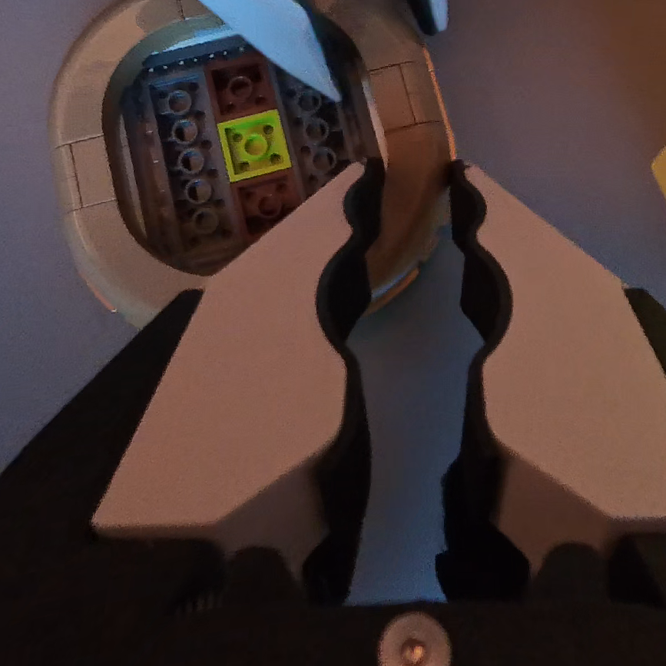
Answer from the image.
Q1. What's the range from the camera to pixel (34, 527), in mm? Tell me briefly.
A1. By my estimate, pixel (34, 527) is 74 millimeters from the camera.

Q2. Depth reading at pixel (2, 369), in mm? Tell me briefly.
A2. Measured from the camera, pixel (2, 369) is 186 millimeters away.

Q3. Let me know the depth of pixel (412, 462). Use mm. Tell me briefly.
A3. The distance from the camera to pixel (412, 462) is 165 millimeters.

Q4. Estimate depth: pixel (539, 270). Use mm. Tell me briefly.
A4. Along the camera's viewing axis, pixel (539, 270) is 94 millimeters out.

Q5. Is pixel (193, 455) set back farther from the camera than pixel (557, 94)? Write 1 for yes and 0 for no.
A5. 0

